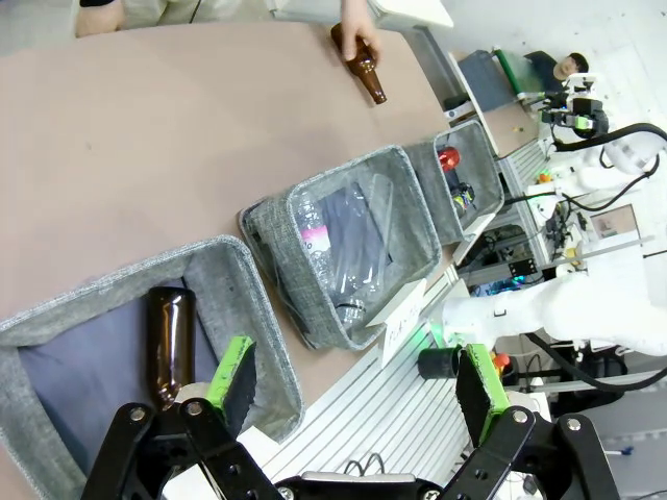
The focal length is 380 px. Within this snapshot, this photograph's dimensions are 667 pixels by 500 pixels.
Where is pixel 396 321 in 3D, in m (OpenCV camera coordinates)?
(0.091, 0.095, 0.537)

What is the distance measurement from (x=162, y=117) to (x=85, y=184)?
0.14 m

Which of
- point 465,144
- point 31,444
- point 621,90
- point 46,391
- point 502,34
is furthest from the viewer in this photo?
point 502,34

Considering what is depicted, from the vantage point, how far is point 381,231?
0.66m

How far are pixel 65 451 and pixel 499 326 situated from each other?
0.92 metres

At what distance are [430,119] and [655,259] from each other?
2626 millimetres

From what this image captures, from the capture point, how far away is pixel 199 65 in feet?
1.62

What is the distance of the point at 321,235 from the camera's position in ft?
1.88

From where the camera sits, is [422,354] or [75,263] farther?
[422,354]

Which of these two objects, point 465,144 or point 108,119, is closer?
point 108,119

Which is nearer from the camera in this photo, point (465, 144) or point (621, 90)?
point (465, 144)

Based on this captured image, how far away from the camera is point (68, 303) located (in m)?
0.25

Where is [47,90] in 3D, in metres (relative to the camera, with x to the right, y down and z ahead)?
(-0.353, -0.204, 0.337)

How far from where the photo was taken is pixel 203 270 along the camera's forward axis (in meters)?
0.40

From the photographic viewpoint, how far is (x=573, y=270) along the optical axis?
1.81 metres

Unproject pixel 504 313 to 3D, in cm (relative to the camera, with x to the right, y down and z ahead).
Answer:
(42.6, 14.3, 86.7)

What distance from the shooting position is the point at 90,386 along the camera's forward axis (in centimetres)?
32.6

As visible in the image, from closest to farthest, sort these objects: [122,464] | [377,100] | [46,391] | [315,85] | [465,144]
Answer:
[122,464] → [46,391] → [315,85] → [377,100] → [465,144]

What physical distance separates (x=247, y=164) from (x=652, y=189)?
120.87 inches

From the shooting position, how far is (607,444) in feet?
7.50

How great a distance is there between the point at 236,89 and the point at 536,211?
1731 millimetres

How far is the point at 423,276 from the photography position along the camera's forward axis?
603 millimetres

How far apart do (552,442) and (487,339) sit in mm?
914
